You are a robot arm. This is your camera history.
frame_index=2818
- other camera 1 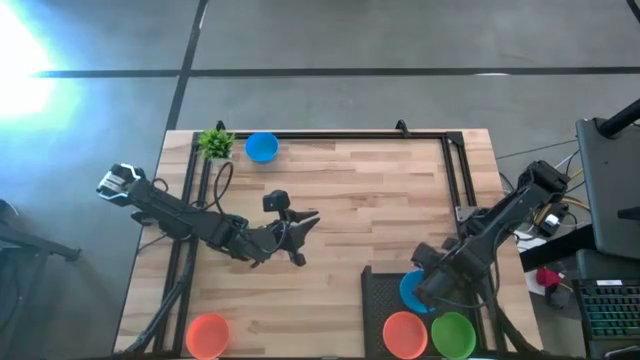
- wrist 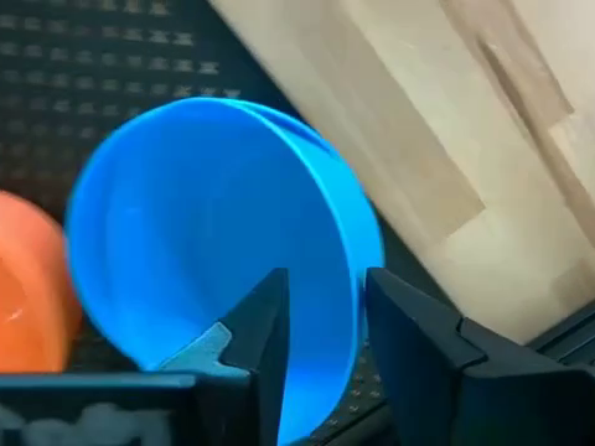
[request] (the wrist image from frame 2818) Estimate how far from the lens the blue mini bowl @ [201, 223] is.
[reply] Estimated at 15.1 centimetres.
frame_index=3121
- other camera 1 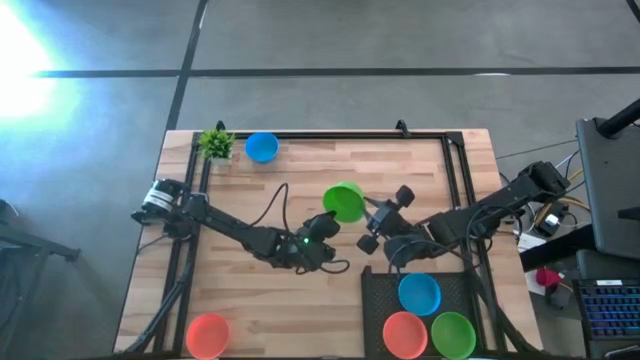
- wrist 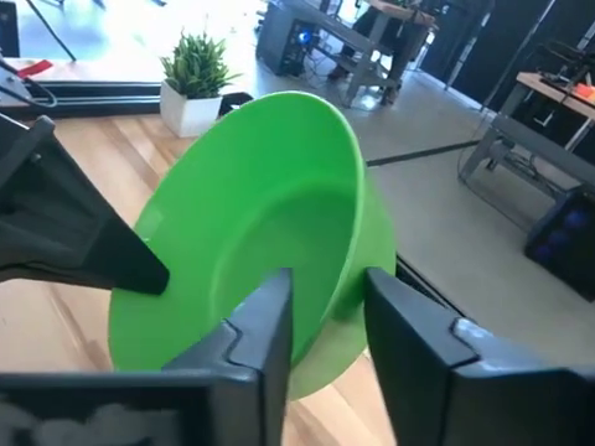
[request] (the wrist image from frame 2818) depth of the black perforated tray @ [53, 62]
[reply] About 18.2 centimetres from the camera.
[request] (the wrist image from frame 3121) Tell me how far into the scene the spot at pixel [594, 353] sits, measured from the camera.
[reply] Somewhere near 202.1 centimetres.
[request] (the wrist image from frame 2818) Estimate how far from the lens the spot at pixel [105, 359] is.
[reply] It's roughly 23.0 centimetres from the lens.
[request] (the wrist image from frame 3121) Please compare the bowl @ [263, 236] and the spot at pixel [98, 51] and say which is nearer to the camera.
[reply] Looks like the bowl @ [263, 236].
